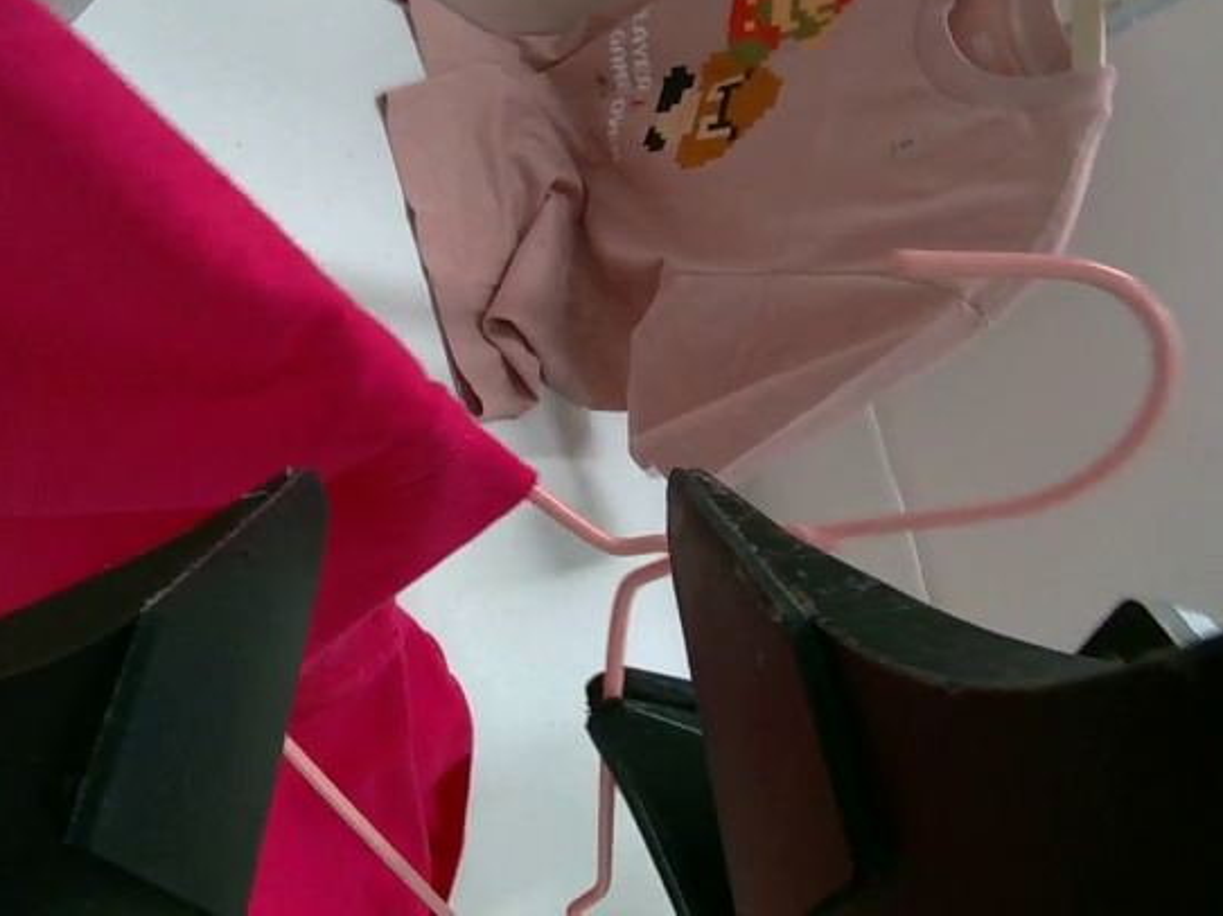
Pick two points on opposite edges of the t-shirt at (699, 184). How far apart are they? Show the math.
Physical size ≈ 40.3 cm
Endpoints: (428, 276), (1068, 60)
Apparent size = √((1068 − 428)² + (276 − 60)²) = 675 px
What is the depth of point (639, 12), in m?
0.727
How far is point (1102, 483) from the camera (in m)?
0.657
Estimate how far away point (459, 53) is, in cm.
69.1
